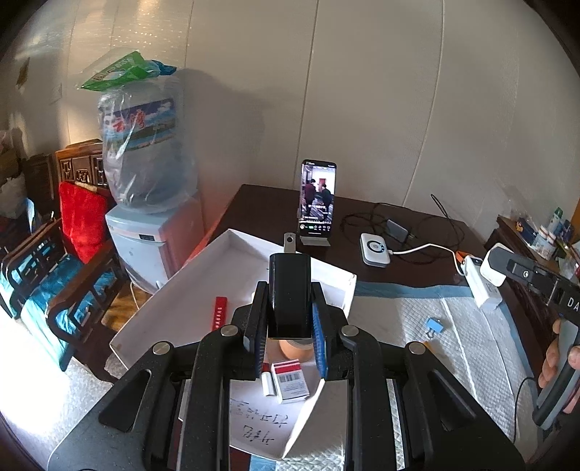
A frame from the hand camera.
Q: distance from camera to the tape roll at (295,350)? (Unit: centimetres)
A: 24
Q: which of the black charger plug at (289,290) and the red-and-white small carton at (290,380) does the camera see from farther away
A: red-and-white small carton
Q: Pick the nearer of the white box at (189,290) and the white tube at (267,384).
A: white tube
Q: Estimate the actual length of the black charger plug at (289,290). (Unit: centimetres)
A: 4
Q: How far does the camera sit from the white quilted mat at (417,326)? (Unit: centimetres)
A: 32
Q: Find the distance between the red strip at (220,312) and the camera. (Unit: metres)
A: 0.30
